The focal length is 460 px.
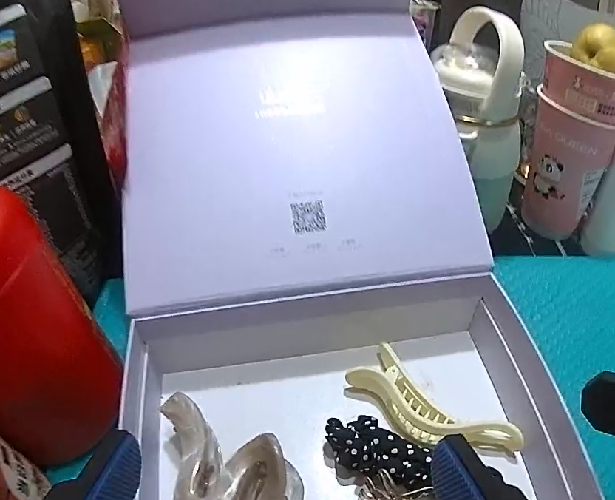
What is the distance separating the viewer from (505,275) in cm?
33.3

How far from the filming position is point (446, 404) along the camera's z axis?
0.259m

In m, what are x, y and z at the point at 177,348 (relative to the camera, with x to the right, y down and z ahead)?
(-0.079, 0.059, 0.264)

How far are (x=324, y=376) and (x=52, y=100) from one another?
24.7 cm

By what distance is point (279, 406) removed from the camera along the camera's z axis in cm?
26.1

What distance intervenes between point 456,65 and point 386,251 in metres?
0.163

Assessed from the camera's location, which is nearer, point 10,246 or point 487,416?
point 10,246

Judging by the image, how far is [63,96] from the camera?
249 millimetres

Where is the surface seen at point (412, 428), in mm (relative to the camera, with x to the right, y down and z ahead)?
(61, 100, 240)

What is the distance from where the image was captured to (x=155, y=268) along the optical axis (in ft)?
0.829

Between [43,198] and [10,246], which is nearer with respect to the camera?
[10,246]

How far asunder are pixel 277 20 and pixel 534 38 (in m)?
0.613

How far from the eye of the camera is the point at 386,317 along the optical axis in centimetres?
27.7

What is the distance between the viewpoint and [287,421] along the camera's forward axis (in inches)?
9.96

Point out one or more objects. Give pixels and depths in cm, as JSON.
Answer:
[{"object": "open lilac gift box", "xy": [551, 407], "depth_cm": 20.6}, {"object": "black polka-dot clip", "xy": [377, 447], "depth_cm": 21.7}, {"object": "wavy translucent hair clip", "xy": [229, 495], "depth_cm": 18.6}]

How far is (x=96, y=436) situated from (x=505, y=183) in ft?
1.165

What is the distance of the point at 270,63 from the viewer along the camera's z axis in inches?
11.96

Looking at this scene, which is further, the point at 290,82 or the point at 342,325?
the point at 290,82
